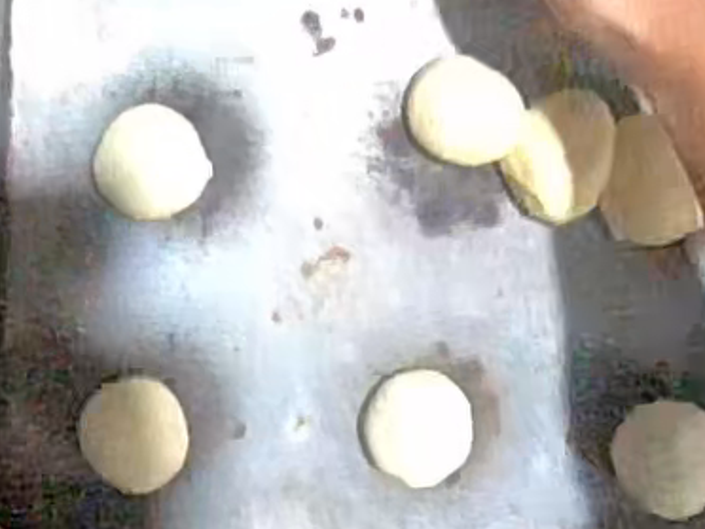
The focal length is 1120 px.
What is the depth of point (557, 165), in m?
0.529
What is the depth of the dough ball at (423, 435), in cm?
56.5
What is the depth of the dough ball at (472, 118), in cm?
54.0
